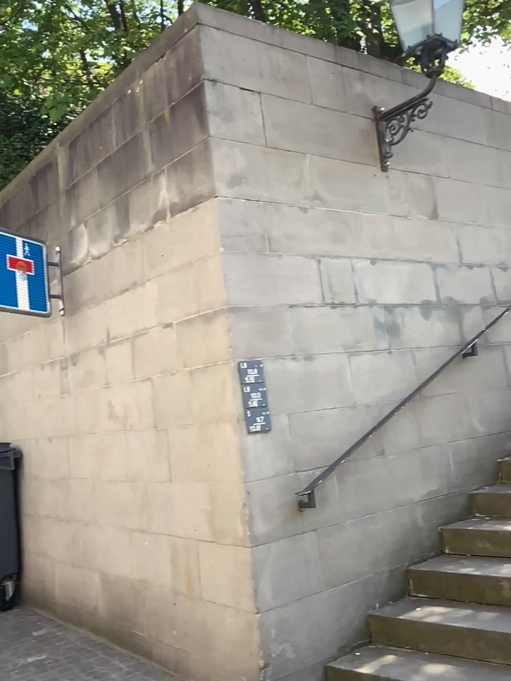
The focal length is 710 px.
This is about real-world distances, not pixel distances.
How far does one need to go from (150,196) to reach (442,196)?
6.45ft

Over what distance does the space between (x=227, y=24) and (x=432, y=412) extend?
2492 mm

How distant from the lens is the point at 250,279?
3579mm

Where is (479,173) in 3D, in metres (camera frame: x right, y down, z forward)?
(1.58, -1.18, 4.96)

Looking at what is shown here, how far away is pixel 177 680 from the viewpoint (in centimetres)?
373

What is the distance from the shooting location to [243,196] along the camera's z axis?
3.65 metres

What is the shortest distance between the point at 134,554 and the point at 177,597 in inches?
20.0

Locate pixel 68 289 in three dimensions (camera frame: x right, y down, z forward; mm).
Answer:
(-1303, -354, 4964)

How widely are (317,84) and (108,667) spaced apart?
3560 mm

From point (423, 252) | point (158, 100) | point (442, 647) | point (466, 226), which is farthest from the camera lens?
point (466, 226)

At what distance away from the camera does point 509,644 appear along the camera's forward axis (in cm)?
305

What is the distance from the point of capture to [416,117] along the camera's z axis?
463cm

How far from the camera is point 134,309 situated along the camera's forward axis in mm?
4175

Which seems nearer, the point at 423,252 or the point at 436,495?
the point at 436,495

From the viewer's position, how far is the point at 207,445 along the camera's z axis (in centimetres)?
356

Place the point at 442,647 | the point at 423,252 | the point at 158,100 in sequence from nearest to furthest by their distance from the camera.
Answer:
the point at 442,647
the point at 158,100
the point at 423,252

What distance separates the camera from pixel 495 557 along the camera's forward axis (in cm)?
374

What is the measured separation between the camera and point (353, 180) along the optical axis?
418cm

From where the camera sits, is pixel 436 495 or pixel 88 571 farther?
pixel 88 571

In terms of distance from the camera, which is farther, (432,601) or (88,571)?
(88,571)

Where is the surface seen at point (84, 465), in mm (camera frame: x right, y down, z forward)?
(-1144, 838, 4768)

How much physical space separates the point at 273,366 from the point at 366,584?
1.26 metres

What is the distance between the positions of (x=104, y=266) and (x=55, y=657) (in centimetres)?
241
